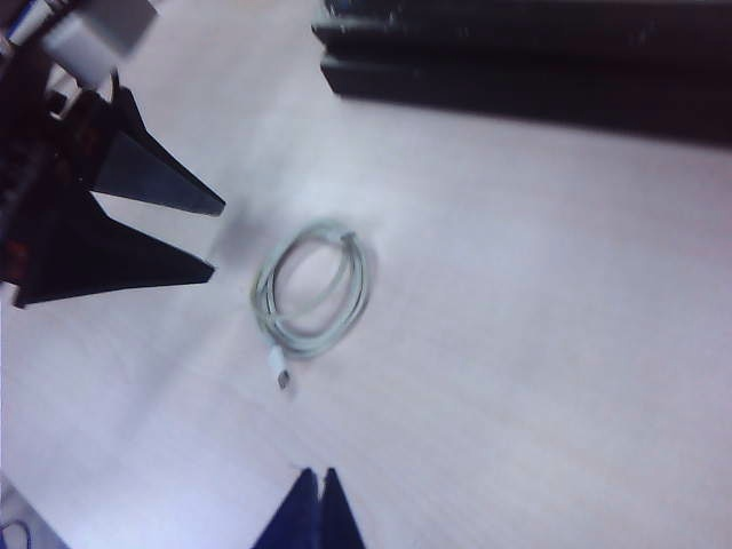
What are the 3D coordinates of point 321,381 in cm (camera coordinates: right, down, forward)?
(-2.7, 5.7, 27.4)

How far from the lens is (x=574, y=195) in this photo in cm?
24.9

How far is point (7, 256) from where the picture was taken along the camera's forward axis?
8.42 inches

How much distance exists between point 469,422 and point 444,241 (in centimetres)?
9.2

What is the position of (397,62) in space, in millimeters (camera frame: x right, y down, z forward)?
(14, -117, 291)

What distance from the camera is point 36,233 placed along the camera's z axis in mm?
215

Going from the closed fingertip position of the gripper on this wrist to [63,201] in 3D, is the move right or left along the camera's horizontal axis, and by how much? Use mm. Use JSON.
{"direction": "left", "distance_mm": 119}

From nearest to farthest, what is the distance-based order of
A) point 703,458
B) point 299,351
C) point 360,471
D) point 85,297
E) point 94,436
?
point 703,458 → point 360,471 → point 299,351 → point 94,436 → point 85,297

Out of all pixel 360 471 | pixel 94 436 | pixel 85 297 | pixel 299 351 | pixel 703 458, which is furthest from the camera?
pixel 85 297

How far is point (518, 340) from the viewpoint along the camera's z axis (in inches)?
9.31

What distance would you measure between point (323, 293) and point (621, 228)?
15.4 centimetres

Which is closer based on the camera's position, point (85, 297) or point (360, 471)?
point (360, 471)

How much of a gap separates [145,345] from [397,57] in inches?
9.40

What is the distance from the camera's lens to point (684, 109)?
22.0 centimetres

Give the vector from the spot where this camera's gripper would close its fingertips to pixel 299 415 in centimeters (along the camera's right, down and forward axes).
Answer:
(-3.0, 3.8, 17.7)

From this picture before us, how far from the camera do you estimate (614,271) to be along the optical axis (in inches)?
9.01

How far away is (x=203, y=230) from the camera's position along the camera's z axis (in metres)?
0.358

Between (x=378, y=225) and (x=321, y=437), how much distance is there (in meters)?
0.118

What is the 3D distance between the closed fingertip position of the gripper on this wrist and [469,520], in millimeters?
148

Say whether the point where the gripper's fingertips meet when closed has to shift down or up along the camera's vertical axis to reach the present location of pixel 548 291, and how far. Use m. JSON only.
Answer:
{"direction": "up", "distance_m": 0.029}

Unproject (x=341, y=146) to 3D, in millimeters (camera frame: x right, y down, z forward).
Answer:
(-20, -80, 329)

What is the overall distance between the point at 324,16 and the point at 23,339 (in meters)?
0.329

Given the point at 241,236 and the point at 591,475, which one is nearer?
the point at 591,475

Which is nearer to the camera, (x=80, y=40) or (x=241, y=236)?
(x=80, y=40)

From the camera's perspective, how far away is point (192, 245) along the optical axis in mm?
357

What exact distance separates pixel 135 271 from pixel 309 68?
0.651 feet

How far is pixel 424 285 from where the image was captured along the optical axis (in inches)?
10.53
